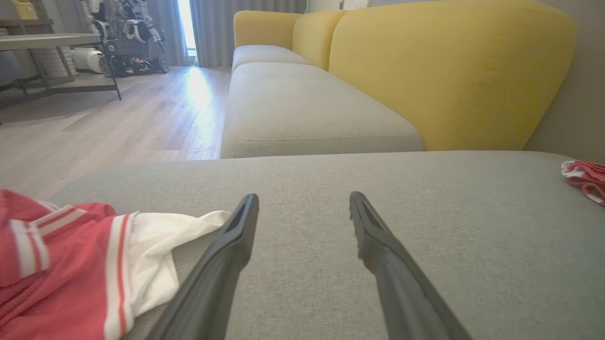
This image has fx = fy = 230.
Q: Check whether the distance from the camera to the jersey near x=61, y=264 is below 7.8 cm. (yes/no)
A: no
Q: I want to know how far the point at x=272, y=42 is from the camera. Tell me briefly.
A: The point at x=272, y=42 sits 249.4 cm from the camera.
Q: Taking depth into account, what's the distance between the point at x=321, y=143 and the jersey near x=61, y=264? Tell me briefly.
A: Measured point to point, the point at x=321, y=143 and the jersey near x=61, y=264 are 50.2 cm apart.
